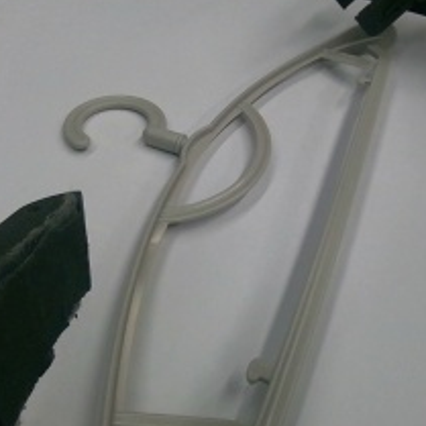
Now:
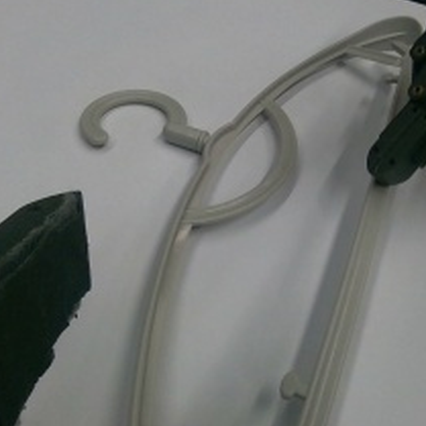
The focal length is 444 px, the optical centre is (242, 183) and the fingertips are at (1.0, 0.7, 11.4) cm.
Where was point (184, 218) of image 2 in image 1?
[161, 216]
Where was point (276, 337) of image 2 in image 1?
[246, 328]
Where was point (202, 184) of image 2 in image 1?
[179, 184]
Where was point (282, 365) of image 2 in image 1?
[251, 354]
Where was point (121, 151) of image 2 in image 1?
[102, 155]
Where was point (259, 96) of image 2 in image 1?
[237, 100]
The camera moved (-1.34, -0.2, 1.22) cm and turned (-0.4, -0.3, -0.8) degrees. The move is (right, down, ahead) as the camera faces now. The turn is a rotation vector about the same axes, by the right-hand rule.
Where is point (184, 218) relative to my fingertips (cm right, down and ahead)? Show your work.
Same point in image 1: (161, 216)
Lens distortion: small
Without the rotation = (161, 216) rotated by (0.4, 0.3, 0.8) degrees = (163, 212)
Parallax in x = 163 - 184 = -21 px
Pixels from centre = 163 - 242 = -79 px
Depth = (focal length × move right - pixels from centre × move ahead) / parallax = (444 × (-1.34) - (-79) × 1.22) / (-21) = (-594.96 - (-96.38)) / (-21) = -498.58 / (-21) = 23.7 cm
Right of the camera = (x - centre x) × depth / focal length = (184 - 242) × 23.7 / 444 = -3.1 cm
Down from the camera = (y - centre y) × depth / focal length = (218 - 183) × 23.7 / 444 = 1.9 cm
Offset = (right, down, depth) - fingertips = (-3.1, 1.9, 23.7) - (1.0, 0.7, 11.4) = (-4.1, 1.2, 12.3) cm
If I closed now, would that point be between the fingertips? no
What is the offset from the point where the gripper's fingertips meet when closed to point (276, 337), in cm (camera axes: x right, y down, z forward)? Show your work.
Same point in image 1: (246, 328)
Lens distortion: small
Without the rotation = (246, 328) rotated by (0.4, 0.3, 0.8) degrees = (246, 325)
Parallax in x = 246 - 276 = -30 px
Pixels from centre = 246 - 242 = 4 px
Depth = (focal length × move right - pixels from centre × move ahead) / parallax = (444 × (-1.34) - 4 × 1.22) / (-30) = (-594.96 - 4.88) / (-30) = -599.84 / (-30) = 20.0 cm
Right of the camera = (x - centre x) × depth / focal length = (276 - 242) × 20.0 / 444 = 1.5 cm
Down from the camera = (y - centre y) × depth / focal length = (337 - 183) × 20.0 / 444 = 6.9 cm
Offset = (right, down, depth) - fingertips = (1.5, 6.9, 20.0) - (1.0, 0.7, 11.4) = (0.5, 6.2, 8.6) cm
If I closed now, would that point be between the fingertips? no
